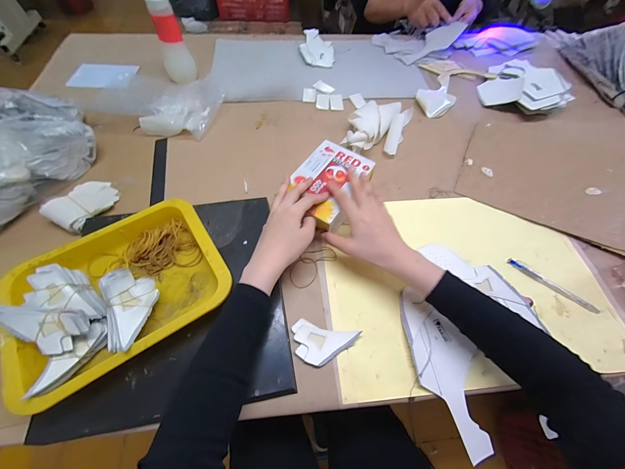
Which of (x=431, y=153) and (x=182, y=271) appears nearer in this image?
(x=182, y=271)

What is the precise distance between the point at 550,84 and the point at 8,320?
103.9 centimetres

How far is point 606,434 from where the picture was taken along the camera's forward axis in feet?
0.850

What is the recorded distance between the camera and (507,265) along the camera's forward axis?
44.2 centimetres

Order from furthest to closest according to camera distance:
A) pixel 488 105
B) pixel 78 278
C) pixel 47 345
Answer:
pixel 488 105
pixel 78 278
pixel 47 345

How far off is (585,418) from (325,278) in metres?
0.325

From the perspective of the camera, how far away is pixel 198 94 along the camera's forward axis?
1.917 feet

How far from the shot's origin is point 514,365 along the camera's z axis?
1.048 feet

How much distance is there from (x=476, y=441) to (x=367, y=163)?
42.1cm

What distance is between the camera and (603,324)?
1.306 ft

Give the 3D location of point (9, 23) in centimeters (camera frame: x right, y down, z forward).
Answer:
(-184.4, -128.8, 160.3)

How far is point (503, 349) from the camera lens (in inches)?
12.90

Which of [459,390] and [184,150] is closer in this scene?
[459,390]

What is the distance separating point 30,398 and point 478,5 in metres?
1.250

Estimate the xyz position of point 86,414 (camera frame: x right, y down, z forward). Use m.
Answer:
(-0.260, 0.207, 0.303)

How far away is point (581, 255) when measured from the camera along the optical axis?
17.72 inches

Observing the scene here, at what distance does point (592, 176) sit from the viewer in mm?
513

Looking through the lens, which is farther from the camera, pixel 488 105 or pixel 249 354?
pixel 488 105

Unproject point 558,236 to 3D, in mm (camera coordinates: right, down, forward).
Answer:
(435, 4, 466)

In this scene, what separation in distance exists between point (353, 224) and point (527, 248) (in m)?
0.324

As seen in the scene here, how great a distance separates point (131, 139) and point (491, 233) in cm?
72.9

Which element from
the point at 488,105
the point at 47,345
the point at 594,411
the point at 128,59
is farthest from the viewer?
the point at 128,59

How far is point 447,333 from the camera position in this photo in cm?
38.2
